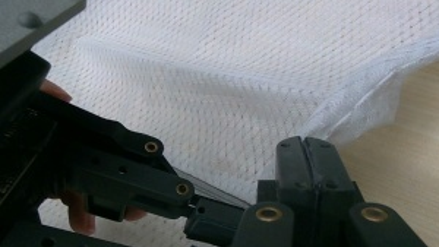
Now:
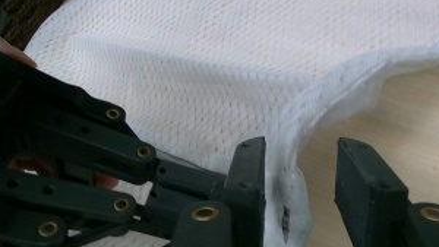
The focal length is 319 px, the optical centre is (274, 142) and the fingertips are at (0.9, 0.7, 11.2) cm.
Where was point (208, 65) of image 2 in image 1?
[218, 75]
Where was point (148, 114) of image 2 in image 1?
[157, 126]
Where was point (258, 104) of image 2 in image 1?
[271, 116]
